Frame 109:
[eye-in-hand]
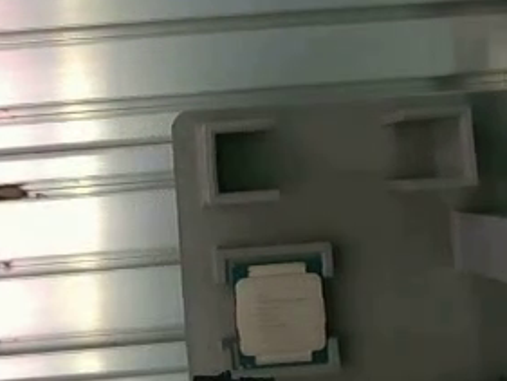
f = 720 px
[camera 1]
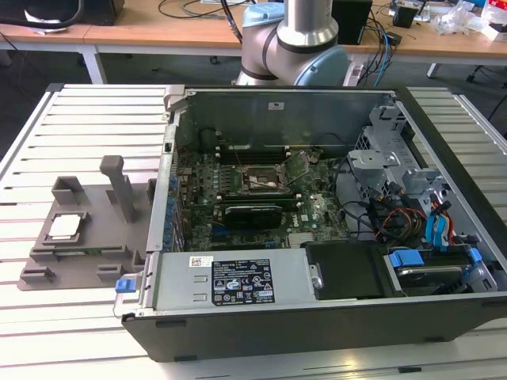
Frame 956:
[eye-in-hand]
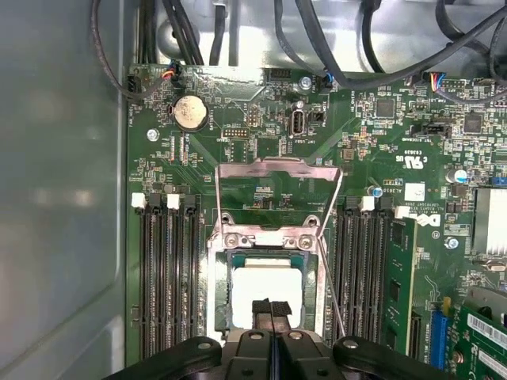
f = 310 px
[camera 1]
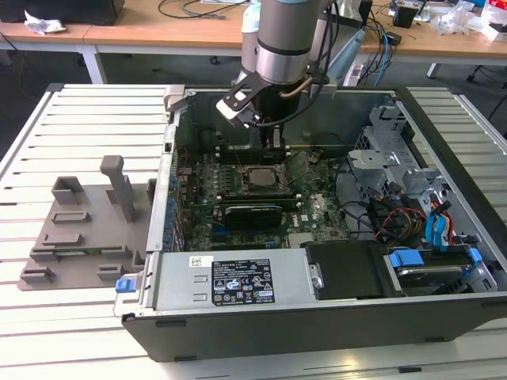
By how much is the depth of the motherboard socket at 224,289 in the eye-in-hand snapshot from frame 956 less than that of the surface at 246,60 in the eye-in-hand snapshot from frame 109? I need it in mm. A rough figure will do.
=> 169 mm
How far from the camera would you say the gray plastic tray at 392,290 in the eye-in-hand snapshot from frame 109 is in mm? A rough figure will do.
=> 379 mm
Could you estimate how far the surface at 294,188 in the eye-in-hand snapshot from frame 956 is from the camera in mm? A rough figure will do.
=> 204 mm
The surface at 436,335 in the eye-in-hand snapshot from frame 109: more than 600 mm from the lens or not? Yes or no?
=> no
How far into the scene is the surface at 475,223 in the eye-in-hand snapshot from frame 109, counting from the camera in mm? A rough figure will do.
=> 359 mm
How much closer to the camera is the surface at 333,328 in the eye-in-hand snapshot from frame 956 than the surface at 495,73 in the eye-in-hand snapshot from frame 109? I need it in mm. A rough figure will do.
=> 180 mm
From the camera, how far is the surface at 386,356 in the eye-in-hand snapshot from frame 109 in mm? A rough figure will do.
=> 380 mm
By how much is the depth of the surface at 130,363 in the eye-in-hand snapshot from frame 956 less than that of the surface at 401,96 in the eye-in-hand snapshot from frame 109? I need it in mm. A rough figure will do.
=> 169 mm
